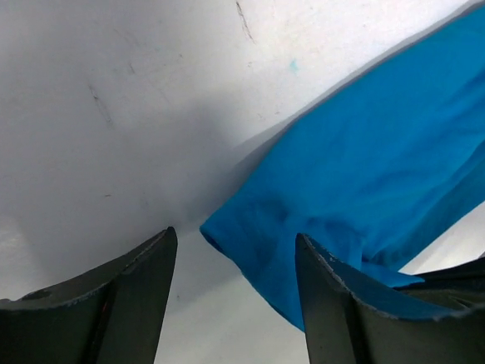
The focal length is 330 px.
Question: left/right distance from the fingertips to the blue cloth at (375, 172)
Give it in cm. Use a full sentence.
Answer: The left/right displacement of the blue cloth at (375, 172) relative to the tool tip is 8.4 centimeters to the right.

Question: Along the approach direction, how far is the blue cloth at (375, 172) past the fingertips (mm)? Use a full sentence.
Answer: Looking down the gripper's axis, the fingertips are behind the blue cloth at (375, 172) by 60 millimeters.

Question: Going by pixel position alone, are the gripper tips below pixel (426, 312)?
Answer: No.

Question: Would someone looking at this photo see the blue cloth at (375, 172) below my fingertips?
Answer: No.

